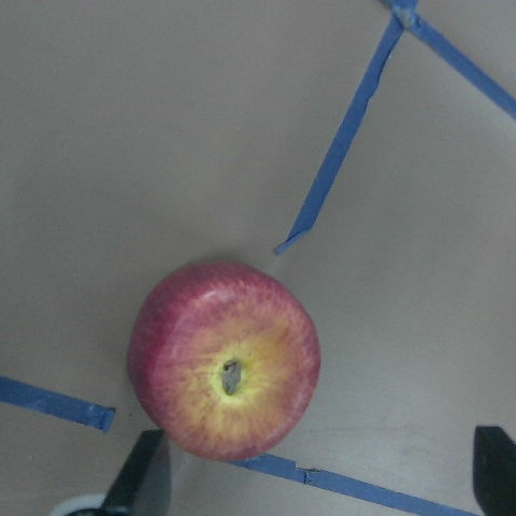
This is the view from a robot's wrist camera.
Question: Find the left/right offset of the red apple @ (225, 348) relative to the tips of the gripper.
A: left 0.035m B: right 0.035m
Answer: A

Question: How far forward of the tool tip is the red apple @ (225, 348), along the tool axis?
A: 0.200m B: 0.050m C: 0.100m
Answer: B

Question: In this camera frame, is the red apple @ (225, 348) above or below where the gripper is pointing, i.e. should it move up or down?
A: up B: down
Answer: A

